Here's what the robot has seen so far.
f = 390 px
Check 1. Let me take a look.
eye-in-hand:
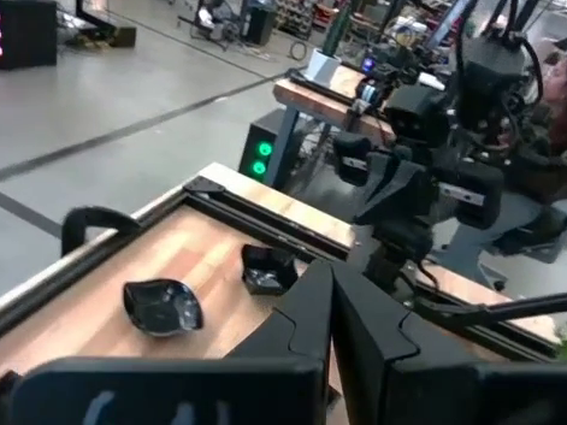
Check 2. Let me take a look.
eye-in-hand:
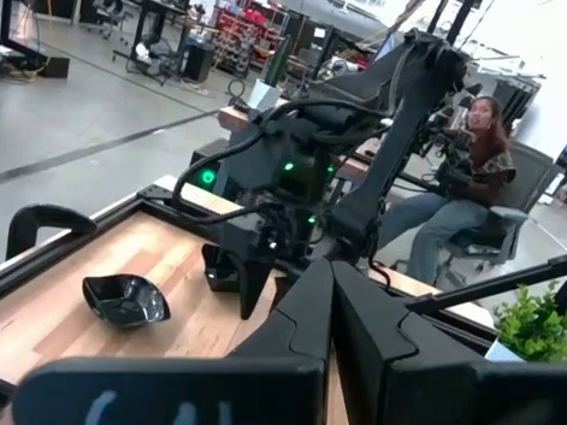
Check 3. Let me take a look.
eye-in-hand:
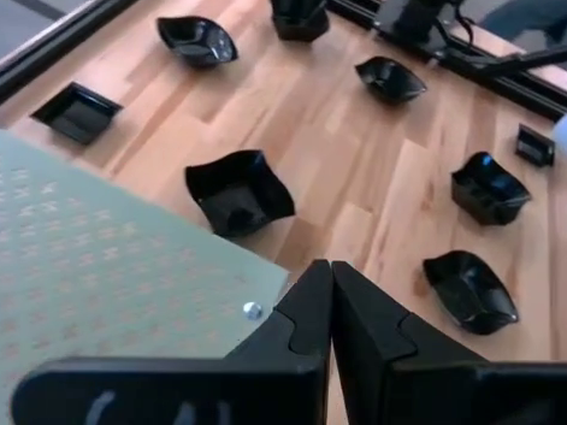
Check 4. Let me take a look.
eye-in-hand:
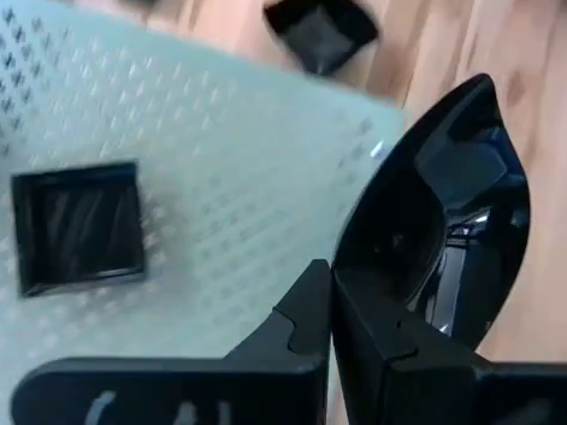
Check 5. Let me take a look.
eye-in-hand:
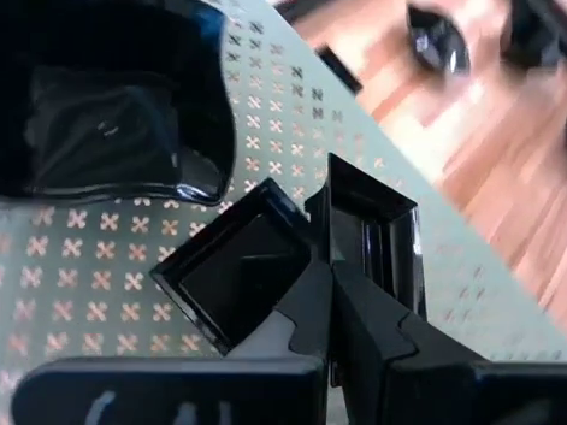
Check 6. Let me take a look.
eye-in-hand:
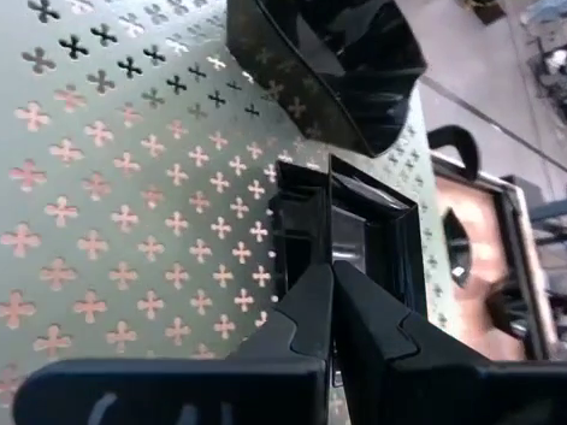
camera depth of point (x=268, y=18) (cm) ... 12.2
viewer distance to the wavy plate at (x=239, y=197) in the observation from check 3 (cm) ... 40.8
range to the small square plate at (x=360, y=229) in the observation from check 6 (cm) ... 15.9
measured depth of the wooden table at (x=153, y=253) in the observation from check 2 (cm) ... 60.1
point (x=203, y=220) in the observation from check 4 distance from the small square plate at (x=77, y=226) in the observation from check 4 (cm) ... 6.2
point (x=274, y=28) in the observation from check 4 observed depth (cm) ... 36.3
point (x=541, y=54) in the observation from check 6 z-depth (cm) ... 488.4
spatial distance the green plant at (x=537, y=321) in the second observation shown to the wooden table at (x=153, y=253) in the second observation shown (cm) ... 57.9
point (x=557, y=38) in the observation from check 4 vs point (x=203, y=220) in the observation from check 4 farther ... point (x=557, y=38) in the observation from check 4
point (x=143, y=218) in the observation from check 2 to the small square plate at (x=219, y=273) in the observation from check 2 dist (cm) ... 19.5
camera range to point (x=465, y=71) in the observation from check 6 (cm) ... 322.8
